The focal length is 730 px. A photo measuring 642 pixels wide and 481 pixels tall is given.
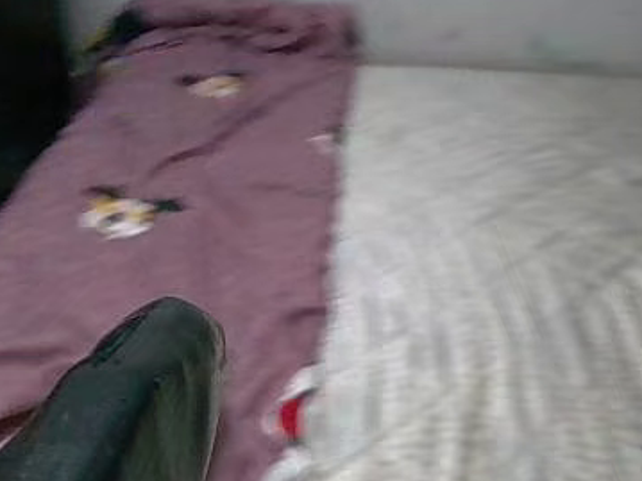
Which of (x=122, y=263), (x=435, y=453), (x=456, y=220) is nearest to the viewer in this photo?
(x=435, y=453)

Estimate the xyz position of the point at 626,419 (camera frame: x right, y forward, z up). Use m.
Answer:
(0.284, 0.642, -0.165)

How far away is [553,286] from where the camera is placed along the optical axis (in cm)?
83.4

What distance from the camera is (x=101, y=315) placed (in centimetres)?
74.3

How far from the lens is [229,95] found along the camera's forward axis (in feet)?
4.244

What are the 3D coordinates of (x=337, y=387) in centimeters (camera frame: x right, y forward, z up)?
(1.6, 68.2, -13.9)

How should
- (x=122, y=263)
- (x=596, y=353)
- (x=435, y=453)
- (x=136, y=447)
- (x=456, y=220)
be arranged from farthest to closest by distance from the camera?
(x=456, y=220)
(x=122, y=263)
(x=596, y=353)
(x=435, y=453)
(x=136, y=447)

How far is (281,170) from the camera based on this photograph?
1045 mm

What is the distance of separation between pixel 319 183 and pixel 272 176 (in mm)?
67

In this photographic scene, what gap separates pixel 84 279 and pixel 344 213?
345mm

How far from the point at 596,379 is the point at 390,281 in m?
0.260

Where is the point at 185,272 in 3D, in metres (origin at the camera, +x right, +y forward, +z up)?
(-0.149, 0.825, -0.037)

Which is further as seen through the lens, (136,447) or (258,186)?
(258,186)

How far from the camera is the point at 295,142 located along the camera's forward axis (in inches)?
44.40

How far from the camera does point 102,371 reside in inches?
2.97

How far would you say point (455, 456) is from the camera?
23.82 inches

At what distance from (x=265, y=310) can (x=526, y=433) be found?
28.7cm

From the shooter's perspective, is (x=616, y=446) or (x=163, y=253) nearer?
(x=616, y=446)

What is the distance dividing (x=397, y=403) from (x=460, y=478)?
10.3 centimetres

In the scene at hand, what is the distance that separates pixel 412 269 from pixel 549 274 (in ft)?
0.546

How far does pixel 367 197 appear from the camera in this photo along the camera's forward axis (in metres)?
1.026

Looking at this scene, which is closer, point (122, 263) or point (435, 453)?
point (435, 453)

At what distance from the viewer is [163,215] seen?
3.093ft
